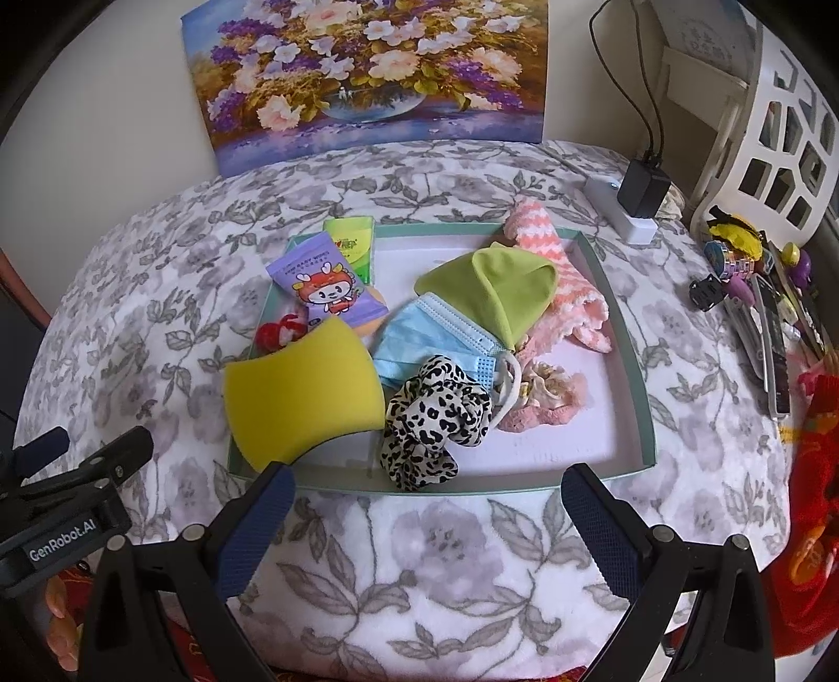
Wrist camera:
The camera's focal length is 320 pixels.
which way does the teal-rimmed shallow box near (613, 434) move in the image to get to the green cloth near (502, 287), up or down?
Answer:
Up.
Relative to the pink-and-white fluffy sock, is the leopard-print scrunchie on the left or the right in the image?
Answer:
Left.
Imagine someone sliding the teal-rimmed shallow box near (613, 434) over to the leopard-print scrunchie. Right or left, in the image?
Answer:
Left.
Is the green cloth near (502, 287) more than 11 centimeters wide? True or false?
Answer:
False.
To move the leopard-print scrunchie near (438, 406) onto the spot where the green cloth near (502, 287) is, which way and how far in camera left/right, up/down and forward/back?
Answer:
4.6 centimeters right, then 7.4 centimeters up, then 4.5 centimeters forward.
